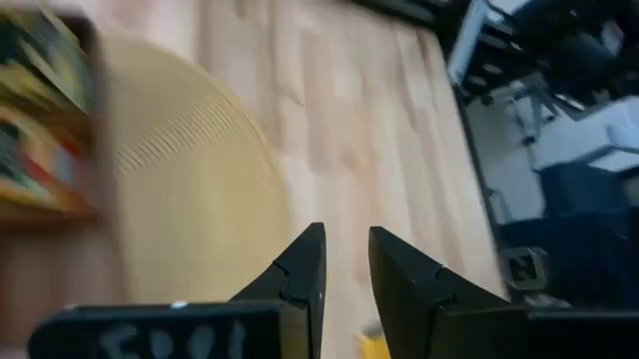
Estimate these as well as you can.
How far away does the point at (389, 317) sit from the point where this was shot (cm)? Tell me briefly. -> The depth of the point at (389, 317) is 8.4 cm.
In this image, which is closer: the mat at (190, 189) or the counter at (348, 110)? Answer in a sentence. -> Looking at the mat at (190, 189) and the counter at (348, 110), the camera sits closer to the mat.
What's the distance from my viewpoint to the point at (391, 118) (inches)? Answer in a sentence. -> Measured from the camera, the point at (391, 118) is 18.0 in away.
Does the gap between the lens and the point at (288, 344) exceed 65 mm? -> No
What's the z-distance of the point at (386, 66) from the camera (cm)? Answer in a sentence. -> The distance between the lens and the point at (386, 66) is 49.3 cm.
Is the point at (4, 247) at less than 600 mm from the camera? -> Yes
